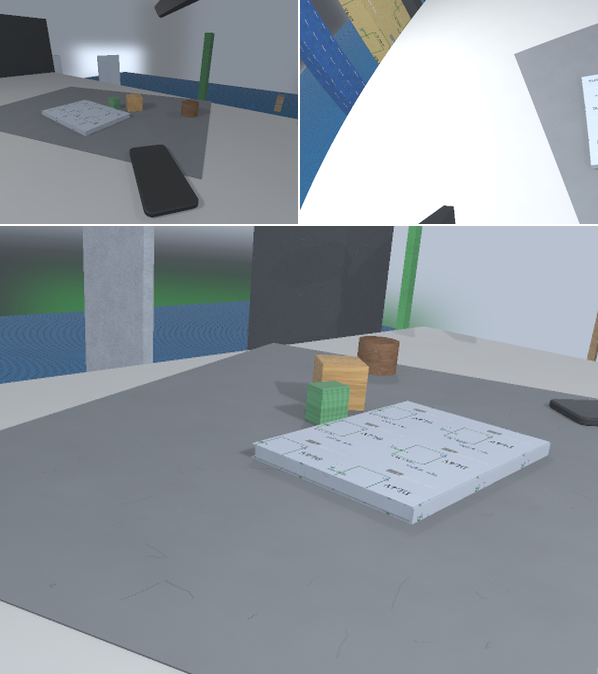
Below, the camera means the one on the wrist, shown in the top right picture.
- more remote of the spot at pixel (550, 170) and the spot at pixel (331, 57): the spot at pixel (331, 57)
- the spot at pixel (573, 51) range from camera: 23.1 inches
- distance camera to the spot at pixel (402, 206): 20.4 inches
- depth of the spot at pixel (570, 78): 21.2 inches
- measured depth of the spot at pixel (384, 145): 26.5 inches
